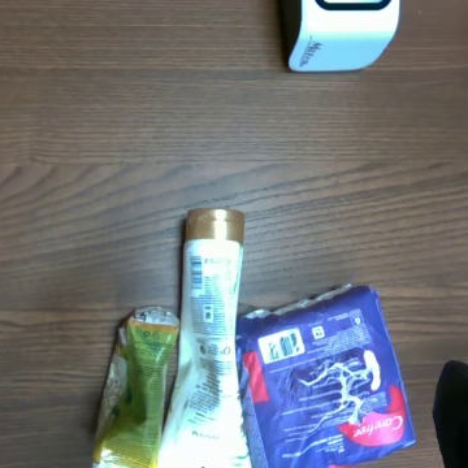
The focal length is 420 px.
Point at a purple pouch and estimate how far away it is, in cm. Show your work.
Location: (324, 394)
Opposite edges: (242, 400), (397, 365)
Span in pixels = √((397 - 242)² + (400 - 365)²) = 159 px
Actual span ≈ 12.1 cm
Distance = focal length × actual span / span in pixels = 420 × 12.1 / 159 = 32.0 cm
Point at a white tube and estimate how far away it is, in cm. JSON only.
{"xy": [202, 443], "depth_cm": 31.7}
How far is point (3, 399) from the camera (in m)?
0.337
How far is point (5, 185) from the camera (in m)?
0.360
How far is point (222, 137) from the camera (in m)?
0.392
